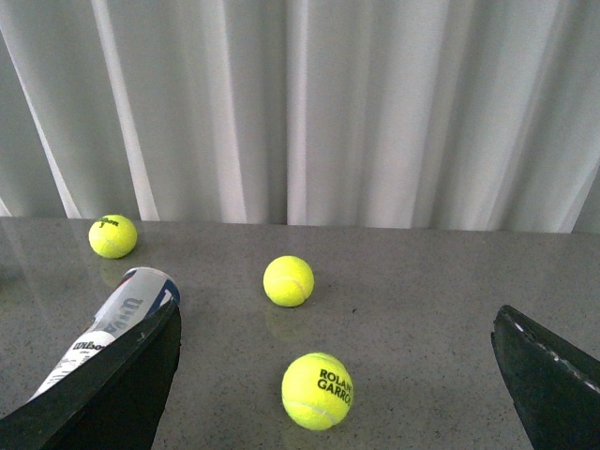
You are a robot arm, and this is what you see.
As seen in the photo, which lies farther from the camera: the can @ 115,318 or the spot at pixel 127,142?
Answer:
The spot at pixel 127,142.
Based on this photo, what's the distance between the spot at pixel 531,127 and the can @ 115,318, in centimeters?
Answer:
69.0 cm.
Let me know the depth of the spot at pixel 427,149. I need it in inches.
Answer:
25.7 in.
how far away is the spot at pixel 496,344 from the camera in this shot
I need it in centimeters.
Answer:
9.8 cm.
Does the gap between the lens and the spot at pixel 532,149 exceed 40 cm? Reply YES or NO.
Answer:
YES.
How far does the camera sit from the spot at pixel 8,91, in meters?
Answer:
0.619 m.
